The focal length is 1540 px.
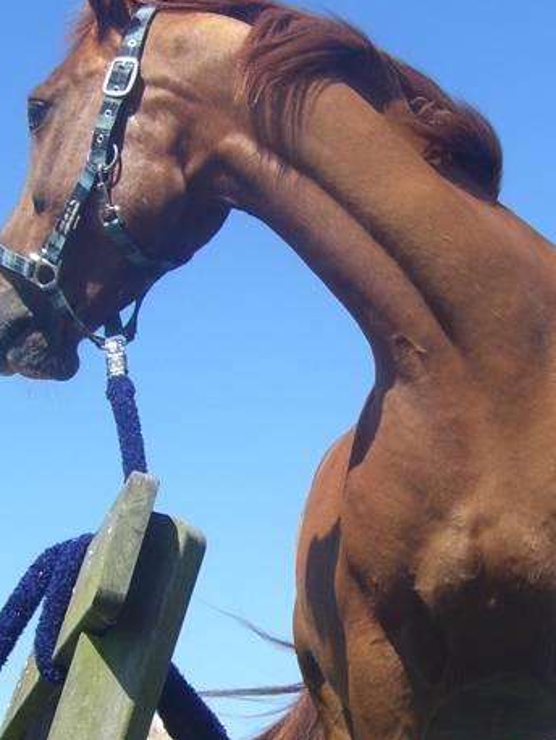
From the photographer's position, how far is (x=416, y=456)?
147 inches

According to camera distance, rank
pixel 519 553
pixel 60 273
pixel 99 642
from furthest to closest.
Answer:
pixel 60 273
pixel 519 553
pixel 99 642

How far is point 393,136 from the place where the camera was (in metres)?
4.07

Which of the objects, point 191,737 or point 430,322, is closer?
point 191,737

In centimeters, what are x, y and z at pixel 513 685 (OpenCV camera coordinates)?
(61, 83, 396)

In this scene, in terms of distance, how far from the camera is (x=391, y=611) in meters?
3.74

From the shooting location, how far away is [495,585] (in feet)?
11.9

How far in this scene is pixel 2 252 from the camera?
14.6ft

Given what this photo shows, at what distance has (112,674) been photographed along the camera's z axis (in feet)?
7.44

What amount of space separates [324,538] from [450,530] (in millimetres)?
887

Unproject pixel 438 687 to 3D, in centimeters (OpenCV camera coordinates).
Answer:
(41, 81, 385)

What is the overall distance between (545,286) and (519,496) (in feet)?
2.05

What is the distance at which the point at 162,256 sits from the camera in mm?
4326

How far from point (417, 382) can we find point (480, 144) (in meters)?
0.77

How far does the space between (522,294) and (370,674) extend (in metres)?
1.03

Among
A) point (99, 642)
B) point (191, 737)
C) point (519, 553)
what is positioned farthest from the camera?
point (519, 553)

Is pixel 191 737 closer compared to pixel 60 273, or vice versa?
pixel 191 737

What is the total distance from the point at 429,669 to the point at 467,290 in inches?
37.7

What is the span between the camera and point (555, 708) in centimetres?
409

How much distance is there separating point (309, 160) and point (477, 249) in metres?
0.50

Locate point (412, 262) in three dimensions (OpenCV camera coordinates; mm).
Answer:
(342, -272, 3892)

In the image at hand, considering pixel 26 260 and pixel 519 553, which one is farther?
pixel 26 260

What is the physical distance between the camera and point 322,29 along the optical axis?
163 inches
